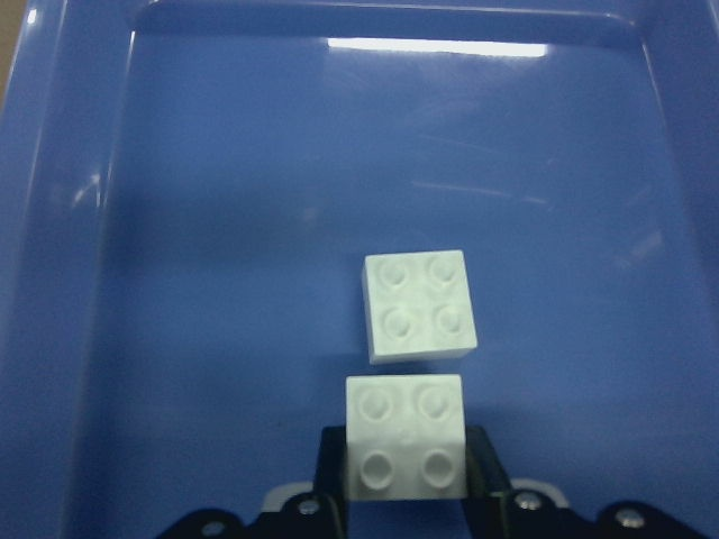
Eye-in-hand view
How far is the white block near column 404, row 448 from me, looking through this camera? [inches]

5.4 in

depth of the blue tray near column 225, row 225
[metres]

0.186 m

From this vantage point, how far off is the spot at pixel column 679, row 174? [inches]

8.1 in

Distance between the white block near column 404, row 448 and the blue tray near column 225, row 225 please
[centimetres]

10.0 cm

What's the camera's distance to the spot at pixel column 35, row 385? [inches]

5.9 in

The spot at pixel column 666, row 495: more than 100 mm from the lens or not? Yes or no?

yes

